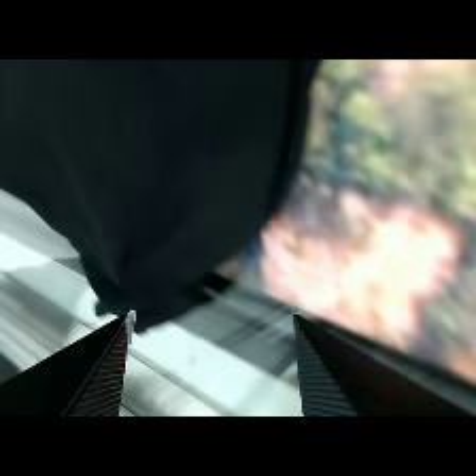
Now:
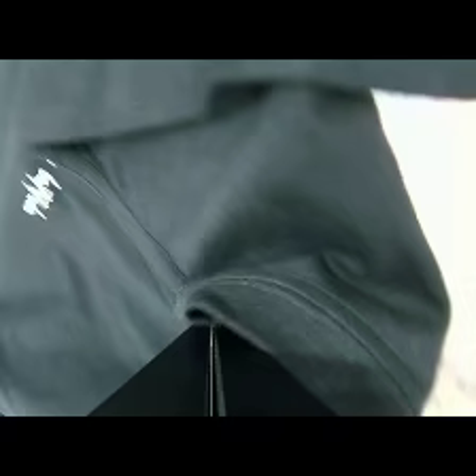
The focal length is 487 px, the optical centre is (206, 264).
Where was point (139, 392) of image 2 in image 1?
on the gripper
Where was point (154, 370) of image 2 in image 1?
on the gripper
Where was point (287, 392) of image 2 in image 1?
on the gripper
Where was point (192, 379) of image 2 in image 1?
on the gripper
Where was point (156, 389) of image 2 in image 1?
on the gripper
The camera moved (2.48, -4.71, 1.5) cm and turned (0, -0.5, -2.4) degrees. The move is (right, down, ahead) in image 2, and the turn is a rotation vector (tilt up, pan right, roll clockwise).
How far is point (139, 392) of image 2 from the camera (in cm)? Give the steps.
In image 1: it moves with the camera, so can't triangulate
Estimated depth ~ 13.0 cm
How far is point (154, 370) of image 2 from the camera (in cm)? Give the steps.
In image 1: it moves with the camera, so can't triangulate
Estimated depth ~ 14.2 cm
